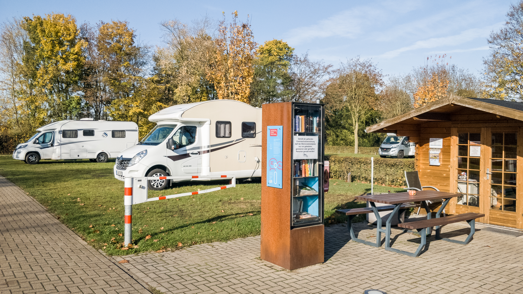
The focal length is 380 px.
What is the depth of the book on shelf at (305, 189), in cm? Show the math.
Edges: (296, 192), (318, 192)
Physical size ≈ 29.3 cm
Size in pixels = 318 - 296 = 22 px
Depth = focal length · physical size / size in pixels = 380 · 29.3 / 22 = 506.1 cm
